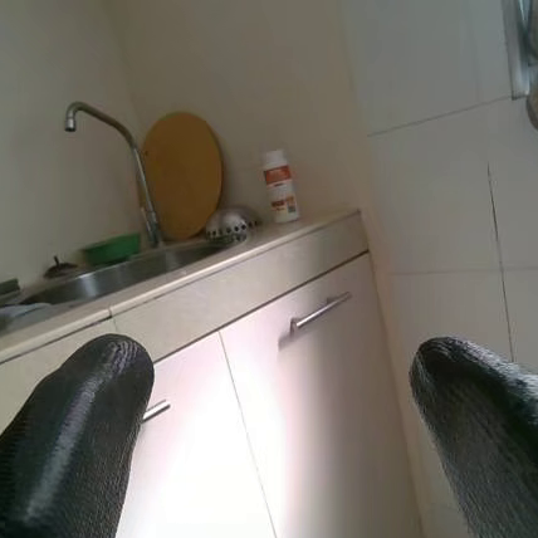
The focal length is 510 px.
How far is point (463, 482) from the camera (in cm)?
8.2
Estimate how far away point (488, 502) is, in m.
0.07
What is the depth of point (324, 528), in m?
0.85
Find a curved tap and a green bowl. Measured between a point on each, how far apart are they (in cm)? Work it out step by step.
Curved tap: pixel (143, 180), depth: about 115.8 cm
Green bowl: pixel (109, 248), depth: about 107.0 cm
Gap in the image plane: about 17.2 cm
Depth gap = 115.8 - 107.0 = 8.8 cm
Straight-line distance = sqrt(gap in the image plane^2 + depth gap^2) = sqrt(17.2^2 + 8.8^2) = 19.3 cm
